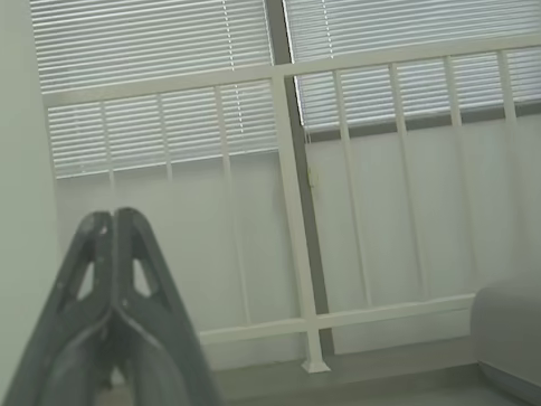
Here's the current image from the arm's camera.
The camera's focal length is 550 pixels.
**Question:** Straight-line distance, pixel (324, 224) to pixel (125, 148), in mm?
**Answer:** 741 millimetres

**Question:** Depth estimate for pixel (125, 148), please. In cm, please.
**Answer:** 189.0 centimetres

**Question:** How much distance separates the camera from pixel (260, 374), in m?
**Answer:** 1.986 metres

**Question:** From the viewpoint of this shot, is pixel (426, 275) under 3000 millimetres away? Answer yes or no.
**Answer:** yes

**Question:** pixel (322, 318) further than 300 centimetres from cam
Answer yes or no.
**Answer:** no

